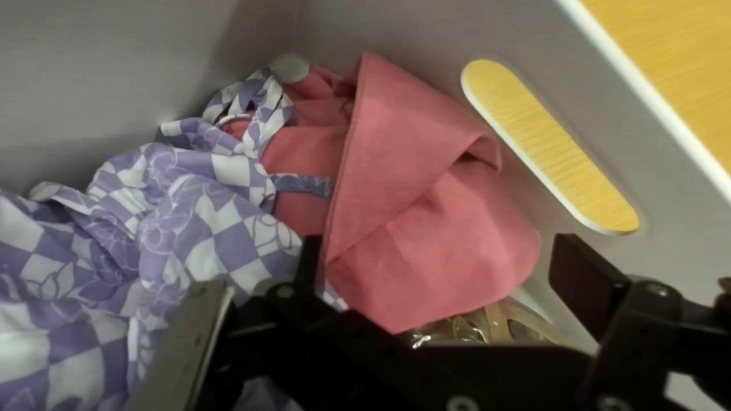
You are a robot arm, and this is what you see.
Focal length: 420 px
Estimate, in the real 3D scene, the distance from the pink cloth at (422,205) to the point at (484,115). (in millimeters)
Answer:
53 millimeters or so.
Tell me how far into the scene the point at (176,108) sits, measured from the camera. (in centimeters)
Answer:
21 centimeters from the camera.
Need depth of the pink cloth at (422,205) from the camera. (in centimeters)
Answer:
I'd estimate 17 centimeters.
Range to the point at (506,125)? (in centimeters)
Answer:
It's about 31 centimeters away.
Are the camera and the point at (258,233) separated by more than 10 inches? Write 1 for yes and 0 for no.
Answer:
0
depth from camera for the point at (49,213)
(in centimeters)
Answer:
Close to 15 centimeters.
